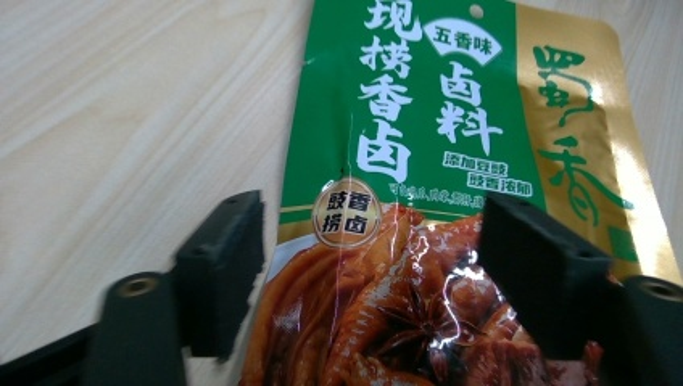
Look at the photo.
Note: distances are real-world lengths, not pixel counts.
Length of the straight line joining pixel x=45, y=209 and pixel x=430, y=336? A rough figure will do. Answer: about 14 cm
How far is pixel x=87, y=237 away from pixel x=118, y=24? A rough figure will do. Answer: about 10 cm
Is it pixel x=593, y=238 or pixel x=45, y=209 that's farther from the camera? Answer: pixel x=593, y=238
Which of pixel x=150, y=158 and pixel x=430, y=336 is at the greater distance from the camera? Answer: pixel x=150, y=158
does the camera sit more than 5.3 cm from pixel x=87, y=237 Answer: yes
